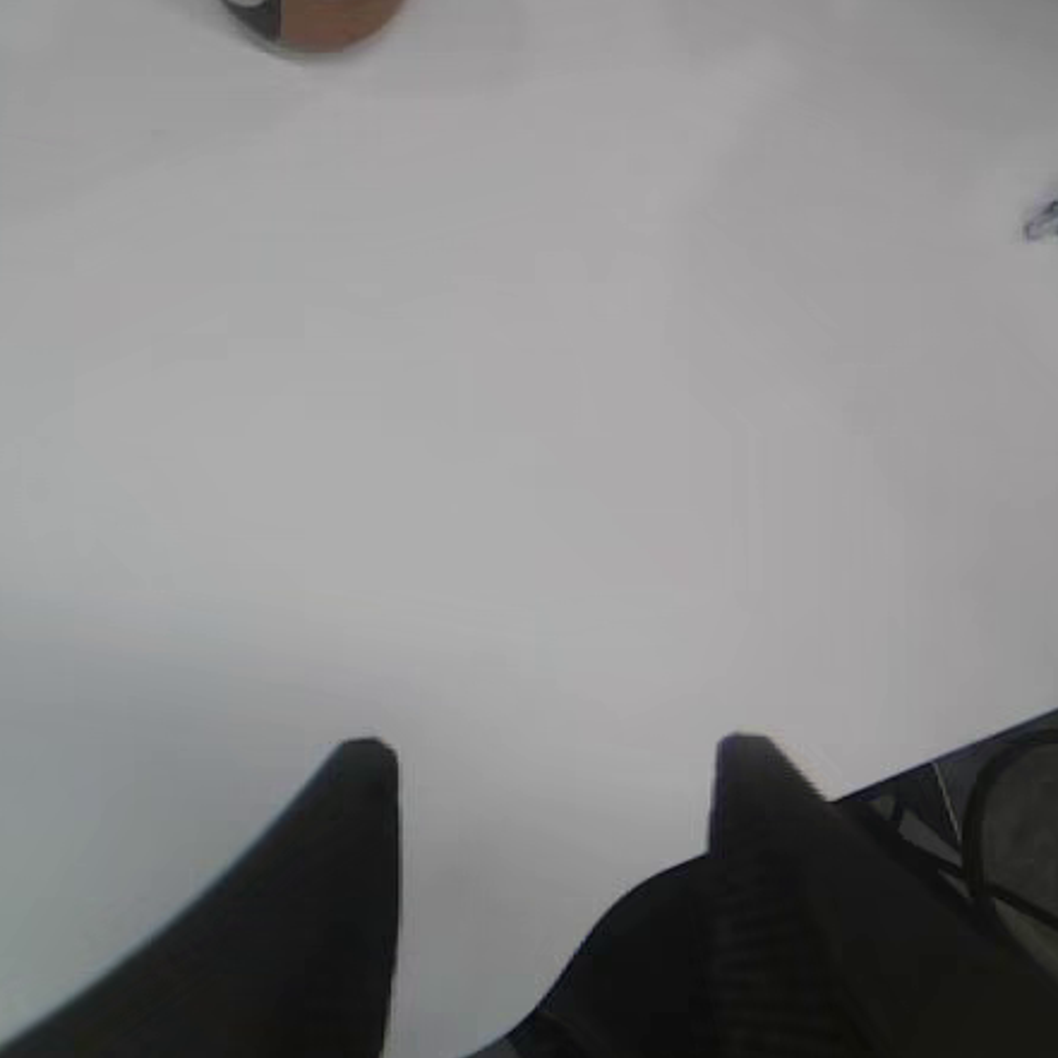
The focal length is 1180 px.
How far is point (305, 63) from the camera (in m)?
0.325
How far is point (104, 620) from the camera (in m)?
0.299
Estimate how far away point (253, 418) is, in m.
0.312
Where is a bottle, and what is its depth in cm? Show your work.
Position in the image: (313, 13)
Endpoints: (236, 14), (392, 14)
Size in pixels = 392 - 236 = 156 px
True size ≈ 4.0 cm
Depth = focal length · true size / size in pixels = 1180 · 4.0 / 156 = 30.3 cm
